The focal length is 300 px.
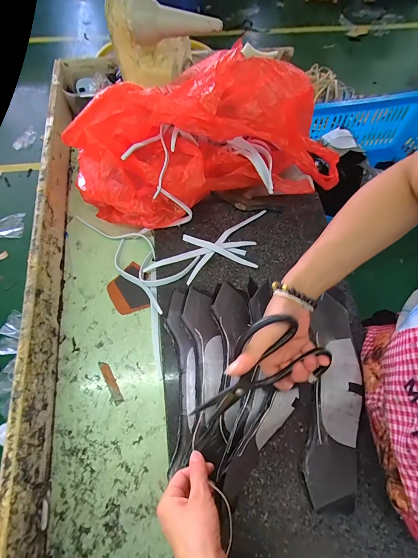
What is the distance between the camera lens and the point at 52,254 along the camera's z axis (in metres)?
0.54

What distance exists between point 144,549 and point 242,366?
12.14 inches

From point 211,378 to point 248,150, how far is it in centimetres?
39.2

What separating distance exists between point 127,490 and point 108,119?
56.3 cm

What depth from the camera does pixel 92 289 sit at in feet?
1.83

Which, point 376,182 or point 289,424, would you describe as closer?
point 376,182

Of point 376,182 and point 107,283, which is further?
point 107,283

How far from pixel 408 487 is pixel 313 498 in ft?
0.57

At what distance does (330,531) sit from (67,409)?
16.25 inches

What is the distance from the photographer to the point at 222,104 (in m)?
0.47

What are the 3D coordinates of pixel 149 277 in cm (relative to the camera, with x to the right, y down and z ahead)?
(-11.0, -0.2, 55.7)

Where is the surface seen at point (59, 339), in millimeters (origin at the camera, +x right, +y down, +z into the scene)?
(-258, 104, 520)

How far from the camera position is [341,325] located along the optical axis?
51.9cm

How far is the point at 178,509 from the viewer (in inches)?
12.29

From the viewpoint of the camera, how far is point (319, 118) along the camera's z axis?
3.153 ft

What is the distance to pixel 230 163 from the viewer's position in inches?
20.99

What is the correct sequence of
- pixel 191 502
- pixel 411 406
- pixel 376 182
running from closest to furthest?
pixel 411 406 → pixel 191 502 → pixel 376 182

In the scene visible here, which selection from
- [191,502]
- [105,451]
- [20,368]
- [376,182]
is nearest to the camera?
[191,502]

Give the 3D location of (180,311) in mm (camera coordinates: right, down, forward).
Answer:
(-47, 54, 501)

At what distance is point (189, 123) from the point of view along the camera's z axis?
1.498ft

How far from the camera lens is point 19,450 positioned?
0.38m

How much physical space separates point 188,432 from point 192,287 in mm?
220

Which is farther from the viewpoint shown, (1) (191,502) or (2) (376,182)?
(2) (376,182)
